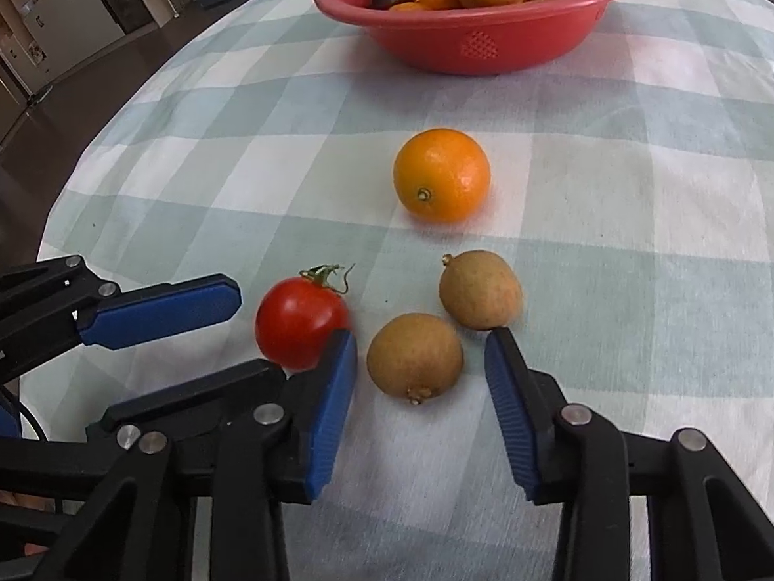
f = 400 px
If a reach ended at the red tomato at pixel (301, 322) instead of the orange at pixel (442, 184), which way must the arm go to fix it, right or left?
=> right
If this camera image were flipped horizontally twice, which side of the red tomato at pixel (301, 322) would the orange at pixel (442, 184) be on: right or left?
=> right
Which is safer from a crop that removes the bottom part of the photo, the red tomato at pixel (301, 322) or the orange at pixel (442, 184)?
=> the orange
